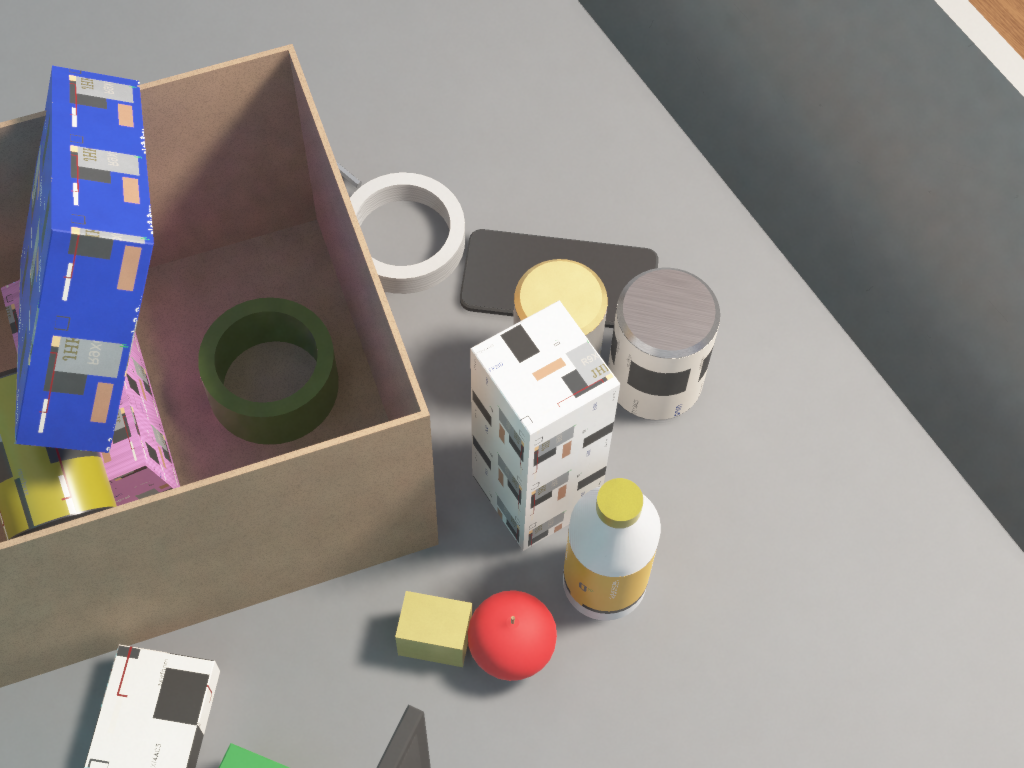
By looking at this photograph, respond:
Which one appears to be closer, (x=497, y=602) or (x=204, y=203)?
(x=497, y=602)

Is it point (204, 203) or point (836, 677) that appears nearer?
point (836, 677)

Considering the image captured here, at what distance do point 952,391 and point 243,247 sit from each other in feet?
1.982

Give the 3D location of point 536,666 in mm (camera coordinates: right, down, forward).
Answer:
(17, 193, 1125)

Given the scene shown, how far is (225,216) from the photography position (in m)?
1.275

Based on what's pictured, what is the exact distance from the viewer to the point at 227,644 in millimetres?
1167

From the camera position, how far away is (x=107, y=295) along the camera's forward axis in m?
0.968

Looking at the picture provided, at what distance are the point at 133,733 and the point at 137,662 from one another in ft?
0.162

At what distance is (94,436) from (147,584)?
11.6 centimetres

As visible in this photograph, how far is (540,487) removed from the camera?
1.110m

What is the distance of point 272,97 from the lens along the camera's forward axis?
1.168m

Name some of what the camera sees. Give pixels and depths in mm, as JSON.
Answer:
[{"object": "bottle", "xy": [610, 550], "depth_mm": 1076}]

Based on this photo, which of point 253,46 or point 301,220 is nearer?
point 301,220

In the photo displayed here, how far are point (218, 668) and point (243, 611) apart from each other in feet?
0.155

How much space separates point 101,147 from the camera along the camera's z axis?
103.0cm

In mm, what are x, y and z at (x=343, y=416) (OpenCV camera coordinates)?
(-128, 25, 1245)

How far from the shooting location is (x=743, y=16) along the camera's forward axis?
1396mm

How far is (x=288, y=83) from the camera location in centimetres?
116.1
